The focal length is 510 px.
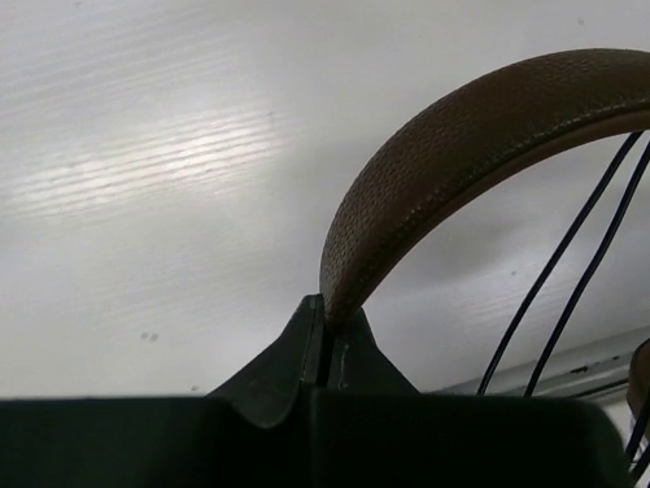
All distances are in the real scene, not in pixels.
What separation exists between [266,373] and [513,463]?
0.066m

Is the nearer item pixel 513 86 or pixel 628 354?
pixel 513 86

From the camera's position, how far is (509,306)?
1.007ft

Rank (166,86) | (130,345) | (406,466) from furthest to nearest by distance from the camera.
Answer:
1. (130,345)
2. (166,86)
3. (406,466)

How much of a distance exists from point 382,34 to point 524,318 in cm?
18.8

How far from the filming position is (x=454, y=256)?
299 mm

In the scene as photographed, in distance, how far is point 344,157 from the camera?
0.285m

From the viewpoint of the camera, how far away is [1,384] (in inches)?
11.48

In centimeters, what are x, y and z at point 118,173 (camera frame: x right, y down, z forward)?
(-11.0, -3.8, 27.8)

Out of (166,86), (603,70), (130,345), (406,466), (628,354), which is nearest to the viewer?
(406,466)

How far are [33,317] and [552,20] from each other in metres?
0.333

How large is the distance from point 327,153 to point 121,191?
113 mm

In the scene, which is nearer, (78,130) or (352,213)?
(352,213)

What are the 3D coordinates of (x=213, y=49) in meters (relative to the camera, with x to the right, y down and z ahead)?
(-0.058, -0.102, 0.272)

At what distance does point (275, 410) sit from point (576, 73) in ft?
0.287

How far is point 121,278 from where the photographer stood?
287mm

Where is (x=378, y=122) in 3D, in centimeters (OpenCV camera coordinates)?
(3.0, -6.7, 28.4)

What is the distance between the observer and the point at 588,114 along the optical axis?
0.095 meters

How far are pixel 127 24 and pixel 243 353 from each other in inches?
7.36

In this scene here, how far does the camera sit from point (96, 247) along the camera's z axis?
0.930 feet

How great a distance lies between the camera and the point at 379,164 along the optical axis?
119mm

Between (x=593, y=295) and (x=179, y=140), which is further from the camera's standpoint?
(x=593, y=295)

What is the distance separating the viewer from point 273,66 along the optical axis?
0.275m
